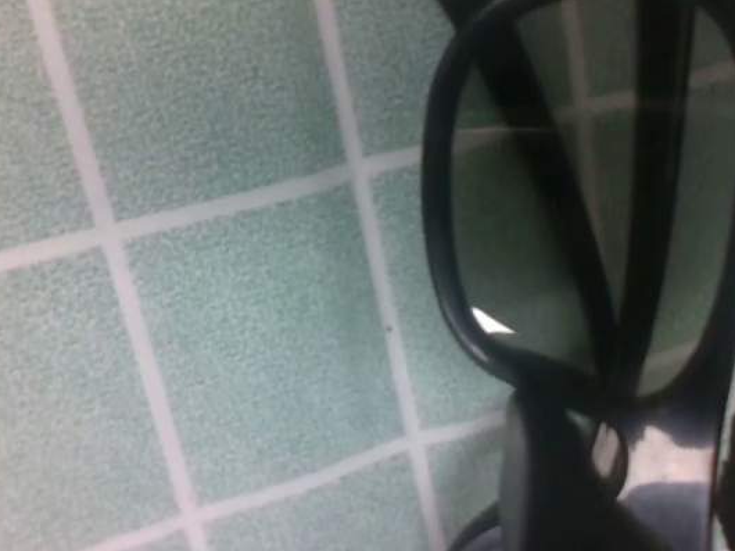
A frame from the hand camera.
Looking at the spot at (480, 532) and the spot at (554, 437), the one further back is the spot at (480, 532).
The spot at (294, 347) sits 13.8cm from the camera.
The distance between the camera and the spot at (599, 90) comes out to 14.6cm.
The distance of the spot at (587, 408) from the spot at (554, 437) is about 5.5cm.
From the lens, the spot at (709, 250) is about 15.5cm away.
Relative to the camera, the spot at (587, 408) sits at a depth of 15.2cm.
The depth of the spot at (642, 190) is 15.0cm.
